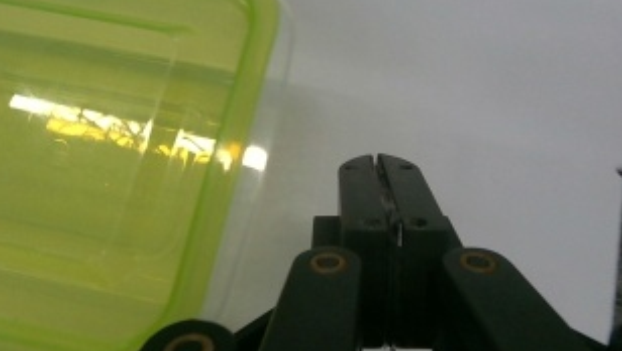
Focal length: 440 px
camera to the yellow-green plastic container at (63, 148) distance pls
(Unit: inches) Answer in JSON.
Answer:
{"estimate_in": 6.4}
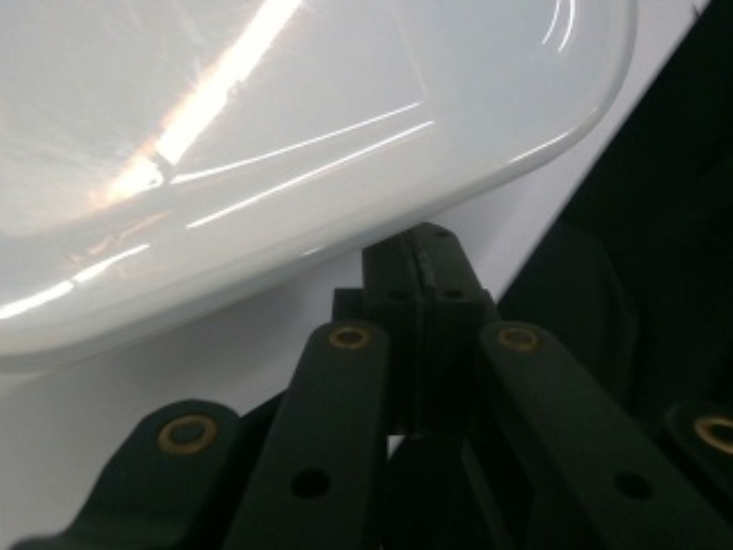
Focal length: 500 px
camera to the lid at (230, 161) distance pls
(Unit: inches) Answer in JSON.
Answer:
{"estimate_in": 4.5}
